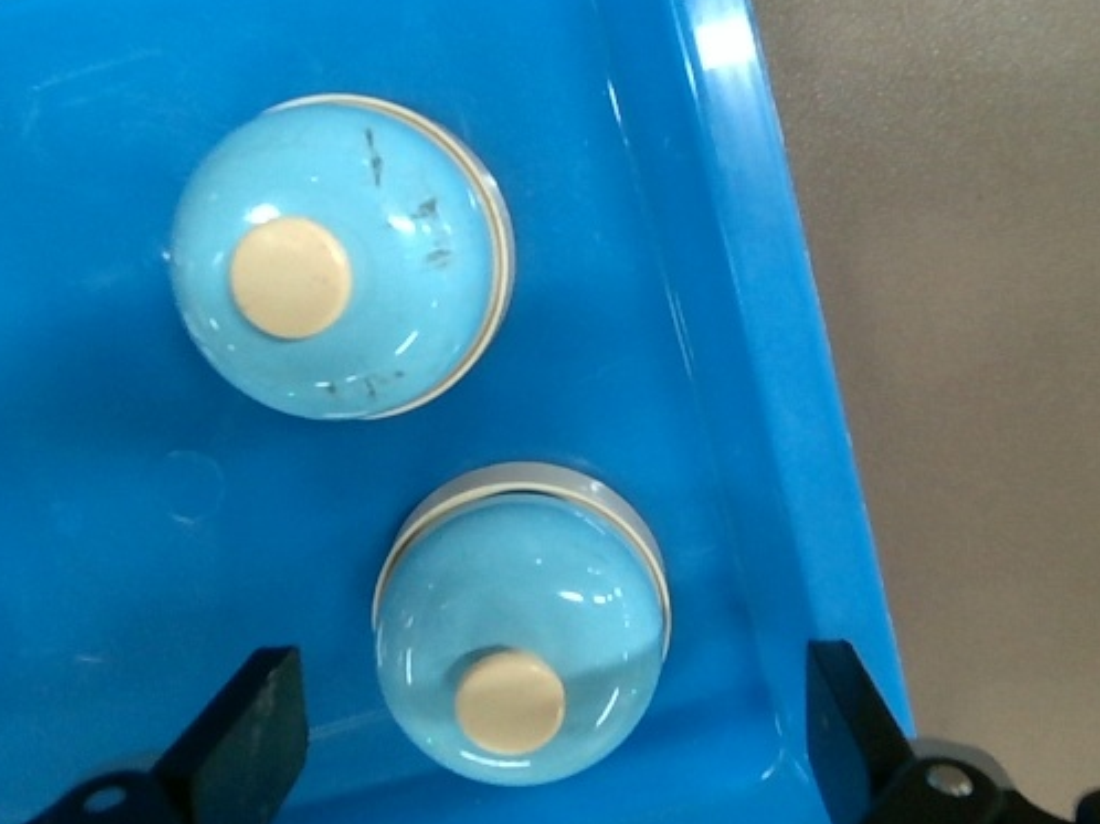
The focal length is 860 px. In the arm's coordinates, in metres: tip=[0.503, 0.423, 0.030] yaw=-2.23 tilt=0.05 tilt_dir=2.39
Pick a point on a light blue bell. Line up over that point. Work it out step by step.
Light blue bell: at (522, 621)
Going straight down, the gripper lands at: (553, 659)
Offset right in the image: about -0.005 m
Offset up in the image: about 0.010 m
Image right, in the arm's axes = (cos(yaw), sin(yaw)) = (cos(-2.23), sin(-2.23)) = (-0.612, -0.790)
Image up, in the arm's axes = (-sin(yaw), cos(yaw)) = (0.790, -0.612)
Move = offset right * image right + offset up * image up = -0.005 * (-0.612, -0.790) + 0.010 * (0.790, -0.612) = (0.011, -0.002) m
New position = tip + move = (0.503, 0.423) + (0.011, -0.002) = (0.514, 0.421) m
Distance to move = sqrt(0.011^2 + (-0.002)^2) = 0.011 m
Lined up before moving (within 0.02 m)? 0.011 < 0.02, so yes
